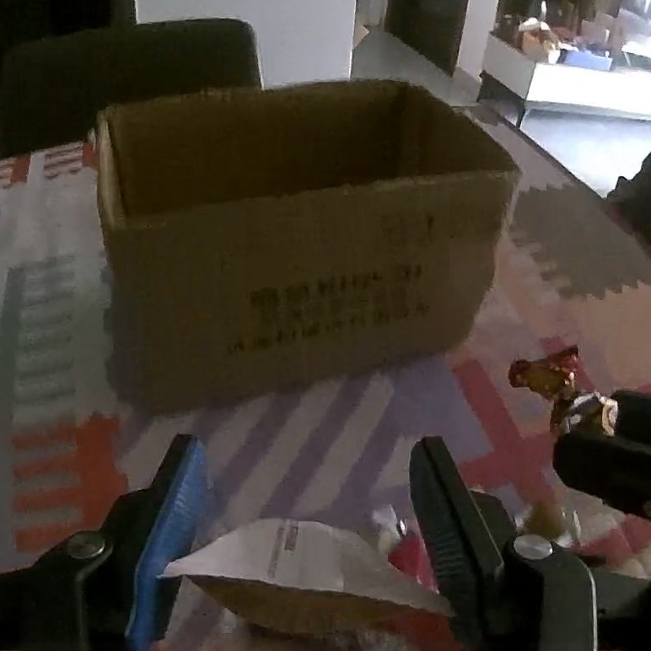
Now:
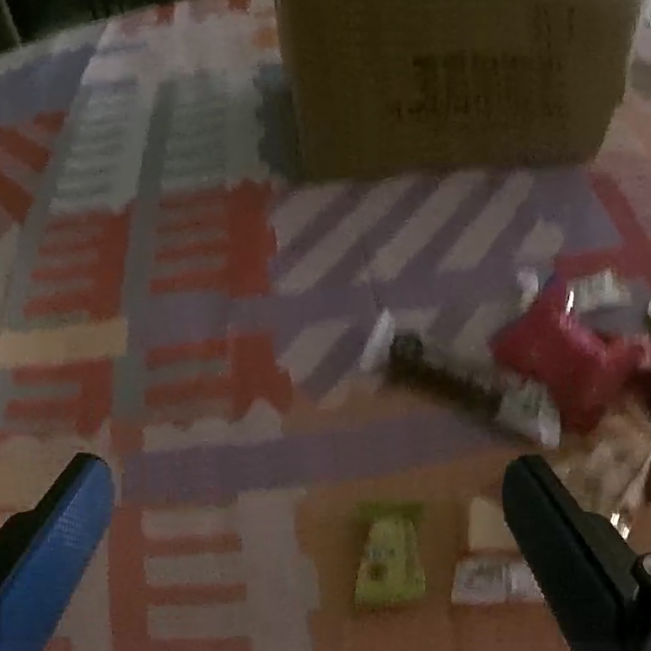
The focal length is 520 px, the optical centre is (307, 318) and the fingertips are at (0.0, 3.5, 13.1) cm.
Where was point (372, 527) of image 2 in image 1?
out of view
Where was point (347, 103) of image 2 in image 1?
[185, 348]
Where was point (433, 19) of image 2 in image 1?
[270, 253]
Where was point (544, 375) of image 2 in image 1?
[401, 625]
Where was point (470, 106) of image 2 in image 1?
[319, 328]
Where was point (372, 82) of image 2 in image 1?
[209, 321]
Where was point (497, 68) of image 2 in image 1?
[346, 289]
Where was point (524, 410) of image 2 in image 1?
out of view
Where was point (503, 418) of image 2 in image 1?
out of view
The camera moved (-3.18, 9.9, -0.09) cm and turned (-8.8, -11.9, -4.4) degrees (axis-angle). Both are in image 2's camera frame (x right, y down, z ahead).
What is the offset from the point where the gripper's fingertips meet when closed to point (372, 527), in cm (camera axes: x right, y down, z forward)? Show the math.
Match in image 1: out of view, so can't triangulate
Depth by eye ~ 21.5 cm
Right of the camera ~ 2.8 cm
Down from the camera ~ 9.3 cm
From the fingertips = (right, down, depth) - fingertips = (2.8, 9.3, 21.5) - (0.0, 3.5, 13.1) = (2.8, 5.8, 8.4) cm
Would closing now pinch that exact spot? no
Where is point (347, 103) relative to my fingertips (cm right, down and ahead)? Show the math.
Match in image 1: (185, 348)
Lens distortion: too large to triangulate
Depth by eye ~ 29.3 cm
Right of the camera ~ 2.4 cm
Down from the camera ~ -12.9 cm
From the fingertips = (right, down, depth) - fingertips = (2.4, -12.9, 29.3) - (0.0, 3.5, 13.1) = (2.4, -16.4, 16.2) cm
Would closing now pinch that exact spot? no
